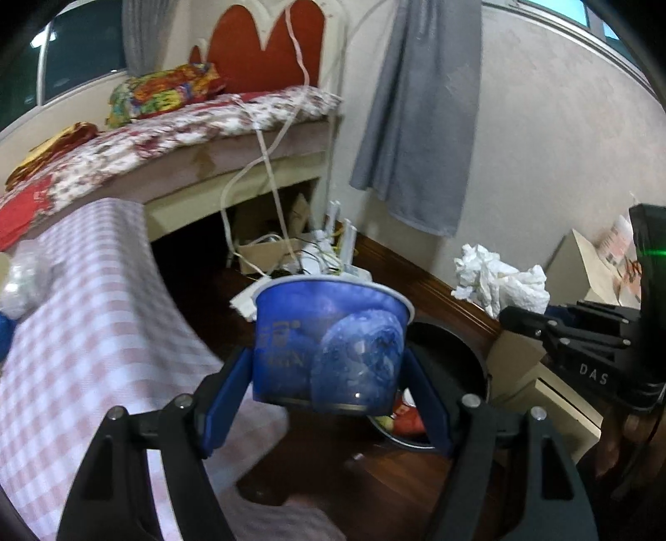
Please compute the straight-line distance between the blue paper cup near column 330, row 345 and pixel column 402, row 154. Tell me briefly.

Around 51.3 centimetres.

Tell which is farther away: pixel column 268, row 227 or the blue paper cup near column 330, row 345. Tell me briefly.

My answer is pixel column 268, row 227.

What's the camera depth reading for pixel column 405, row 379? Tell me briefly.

Estimated at 10.4 centimetres.

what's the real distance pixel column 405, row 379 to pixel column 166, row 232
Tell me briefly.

The distance is about 61.4 centimetres.

